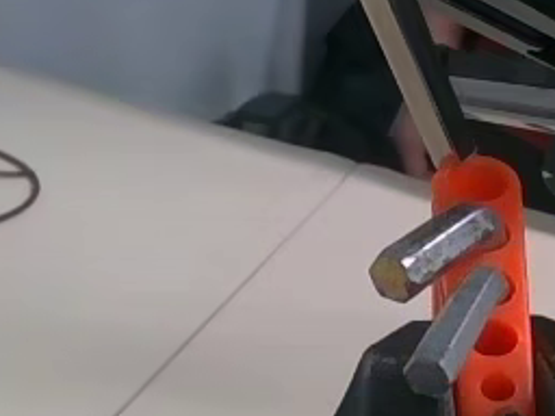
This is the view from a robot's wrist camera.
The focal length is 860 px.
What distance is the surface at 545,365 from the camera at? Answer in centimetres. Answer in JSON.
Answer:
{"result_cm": 7.9}
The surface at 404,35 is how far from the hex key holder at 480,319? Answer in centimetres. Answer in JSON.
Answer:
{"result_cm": 3.0}
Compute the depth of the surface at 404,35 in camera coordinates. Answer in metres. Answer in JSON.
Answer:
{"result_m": 0.087}
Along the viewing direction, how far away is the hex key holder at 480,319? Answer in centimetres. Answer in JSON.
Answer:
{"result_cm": 7.7}
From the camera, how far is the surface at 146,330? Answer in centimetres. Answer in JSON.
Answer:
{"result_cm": 41.7}
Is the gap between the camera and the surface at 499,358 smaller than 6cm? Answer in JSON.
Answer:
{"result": false}
